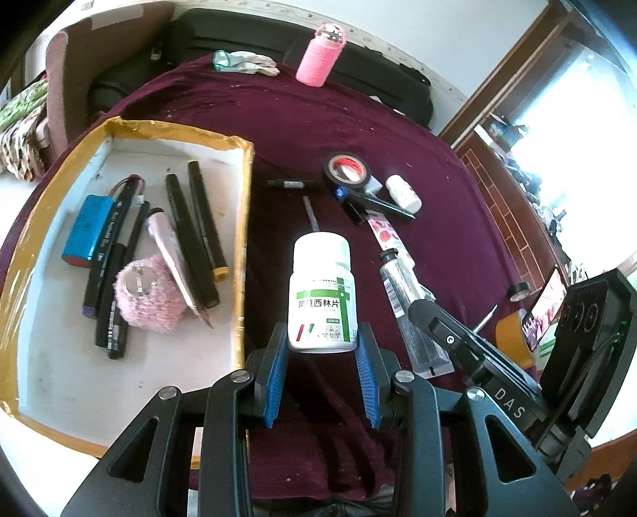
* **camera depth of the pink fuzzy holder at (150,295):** 12.6 centimeters
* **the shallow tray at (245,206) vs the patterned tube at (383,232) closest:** the shallow tray
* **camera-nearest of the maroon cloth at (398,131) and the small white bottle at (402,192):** the small white bottle
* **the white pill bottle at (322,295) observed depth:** 10.6 centimeters
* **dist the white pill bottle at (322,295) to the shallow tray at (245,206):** 11.6 centimeters
